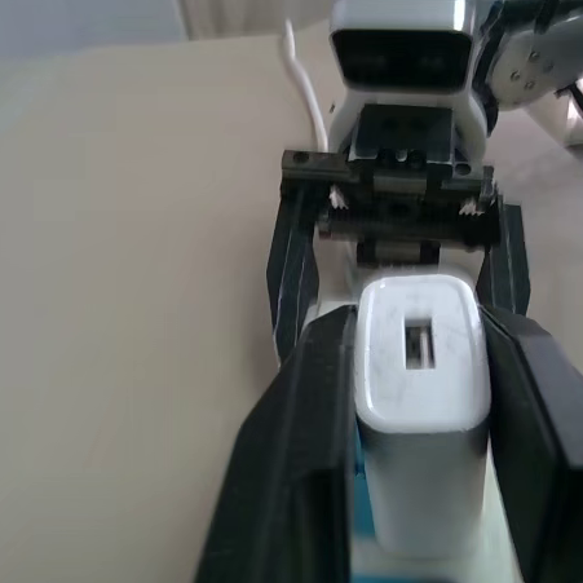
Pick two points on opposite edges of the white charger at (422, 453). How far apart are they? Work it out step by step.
Actual span ≈ 6.2 cm
Edge pixels: (422, 274), (422, 559)
Apparent span = 559 - 274 = 285 px
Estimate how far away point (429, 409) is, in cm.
8.0
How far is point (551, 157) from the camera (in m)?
0.307
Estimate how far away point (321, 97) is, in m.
0.399
